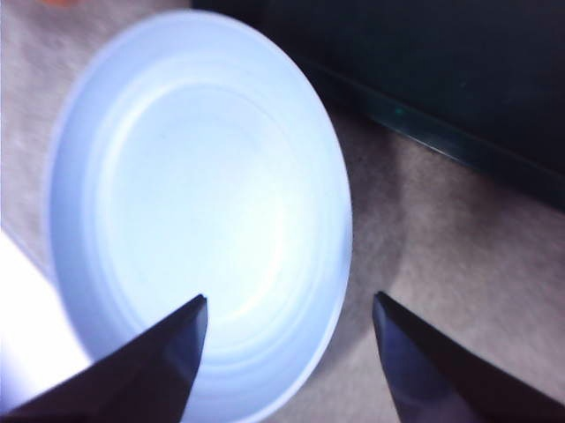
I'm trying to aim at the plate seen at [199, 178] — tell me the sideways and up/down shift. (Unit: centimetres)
Left 4.9 cm, then up 1.1 cm.
